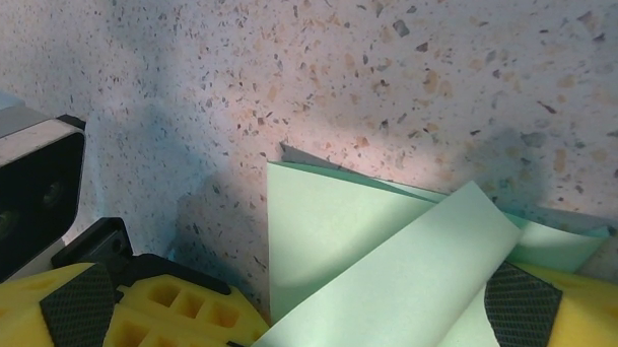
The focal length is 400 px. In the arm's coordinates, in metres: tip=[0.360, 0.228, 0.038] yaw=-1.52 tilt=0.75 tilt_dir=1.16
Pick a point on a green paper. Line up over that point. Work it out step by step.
Green paper: at (380, 319)
Spot straight below the gripper: (366, 242)
Offset right in the picture: about 0.009 m
Offset up in the picture: about -0.016 m
Picture right, in the arm's axes = (cos(yaw), sin(yaw)) = (cos(-1.52), sin(-1.52)) = (0.051, -0.999)
Picture up, in the arm's axes = (-sin(yaw), cos(yaw)) = (0.999, 0.051)
Move = offset right * picture right + offset up * picture up = 0.009 * (0.051, -0.999) + (-0.016) * (0.999, 0.051) = (-0.016, -0.010) m
Target = tip + move = (0.360, 0.228) + (-0.016, -0.010) = (0.344, 0.218) m
Length of the move = sqrt((-0.016)^2 + (-0.010)^2) = 0.019 m
Lined up before the move (within 0.02 m)? 0.019 < 0.02, so yes
